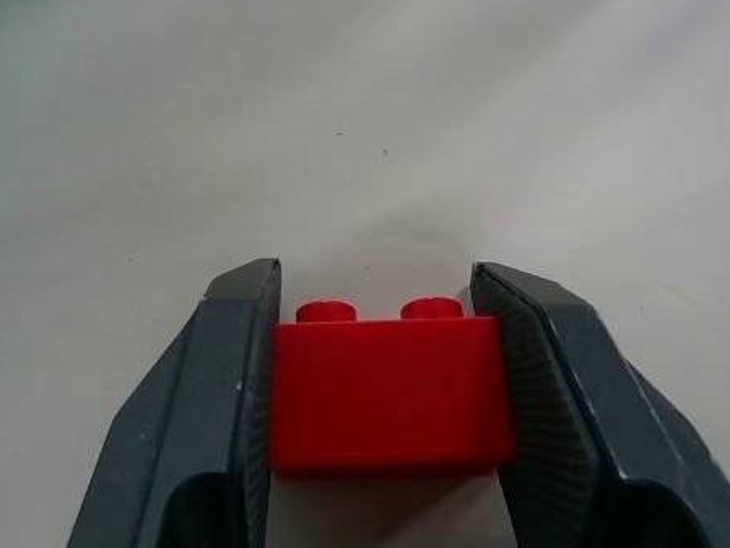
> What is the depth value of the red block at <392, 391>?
~3.5 inches
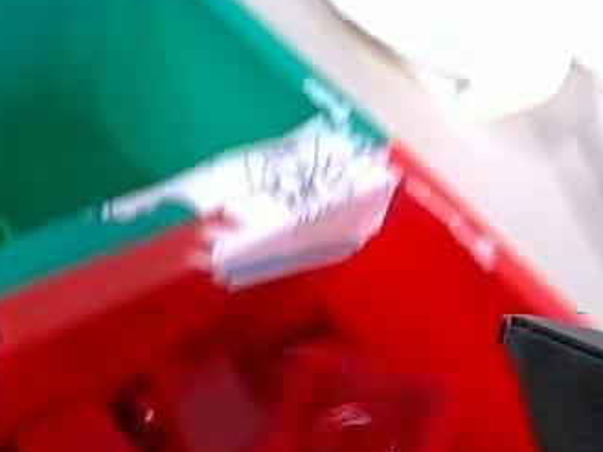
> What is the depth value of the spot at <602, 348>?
~3.3 inches
